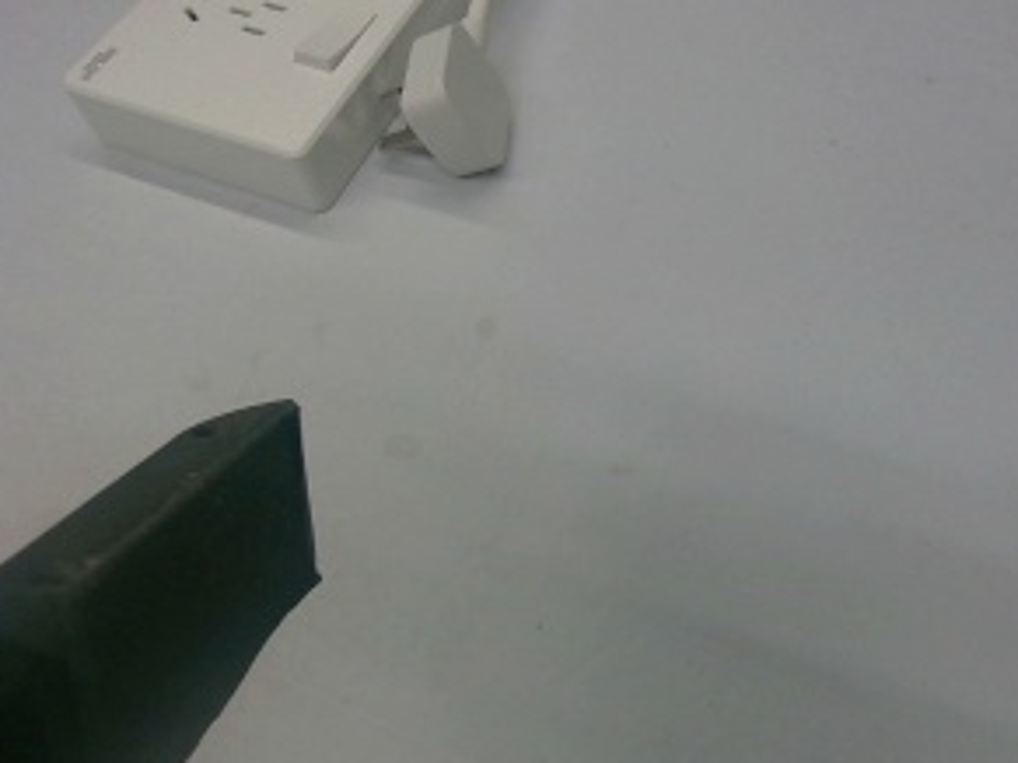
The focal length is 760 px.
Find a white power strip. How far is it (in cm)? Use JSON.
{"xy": [257, 64], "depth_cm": 23.6}
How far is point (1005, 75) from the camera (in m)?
0.28
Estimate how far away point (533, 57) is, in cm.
27.6
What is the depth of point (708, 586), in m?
0.19
